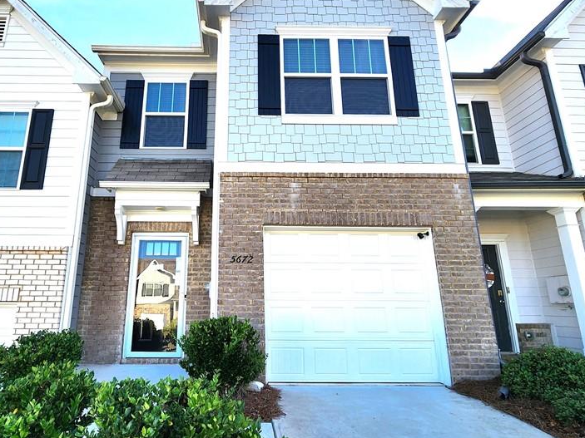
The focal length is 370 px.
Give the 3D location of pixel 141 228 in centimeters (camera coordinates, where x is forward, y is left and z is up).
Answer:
(674, 295, -18)

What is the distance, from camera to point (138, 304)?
6509 millimetres

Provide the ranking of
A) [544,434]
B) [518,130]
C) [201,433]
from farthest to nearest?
[518,130], [544,434], [201,433]

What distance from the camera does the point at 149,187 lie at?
20.8ft

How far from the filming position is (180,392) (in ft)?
7.31

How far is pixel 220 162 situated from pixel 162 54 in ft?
11.7

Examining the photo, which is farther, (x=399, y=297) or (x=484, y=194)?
(x=484, y=194)

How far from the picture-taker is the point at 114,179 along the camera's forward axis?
247 inches

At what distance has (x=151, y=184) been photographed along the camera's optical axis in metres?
6.31

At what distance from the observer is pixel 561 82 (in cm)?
798

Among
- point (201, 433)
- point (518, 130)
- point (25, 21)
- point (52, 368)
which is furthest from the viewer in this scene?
point (518, 130)

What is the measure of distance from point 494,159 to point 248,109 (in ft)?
19.4

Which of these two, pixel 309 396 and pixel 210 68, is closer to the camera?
pixel 309 396

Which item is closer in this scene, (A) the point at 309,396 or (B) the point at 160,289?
(A) the point at 309,396

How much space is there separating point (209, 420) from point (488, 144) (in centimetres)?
894

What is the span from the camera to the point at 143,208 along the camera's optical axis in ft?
21.7

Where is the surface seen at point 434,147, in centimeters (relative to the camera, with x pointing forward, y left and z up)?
(657, -232, 120)

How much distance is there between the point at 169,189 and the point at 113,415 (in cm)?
499

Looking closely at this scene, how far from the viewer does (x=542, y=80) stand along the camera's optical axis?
26.6ft

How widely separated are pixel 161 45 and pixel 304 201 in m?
4.84

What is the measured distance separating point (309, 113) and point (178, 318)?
4.39 metres

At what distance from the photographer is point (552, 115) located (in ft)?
26.0

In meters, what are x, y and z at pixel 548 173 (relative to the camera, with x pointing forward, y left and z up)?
(8.03, -4.97, 0.90)
